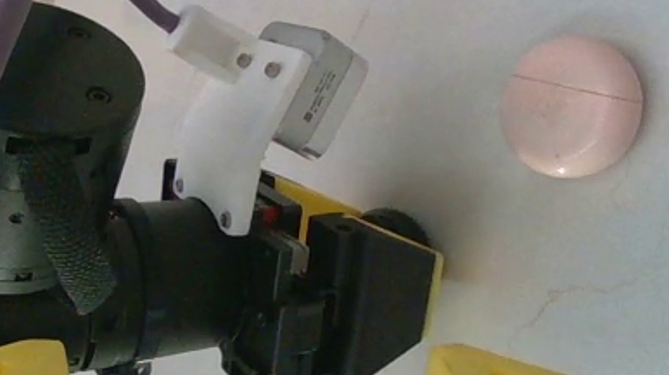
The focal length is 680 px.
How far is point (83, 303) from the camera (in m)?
0.17
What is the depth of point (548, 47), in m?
0.24
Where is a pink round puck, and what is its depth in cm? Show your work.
Pixel: (573, 102)
Edges: (502, 107), (642, 107)
Size in the image = 642 - 502 = 140 px
True size: about 4.6 cm
Distance = focal length * true size / size in the image = 680 * 4.6 / 140 = 22.3 cm
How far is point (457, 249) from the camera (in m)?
0.29
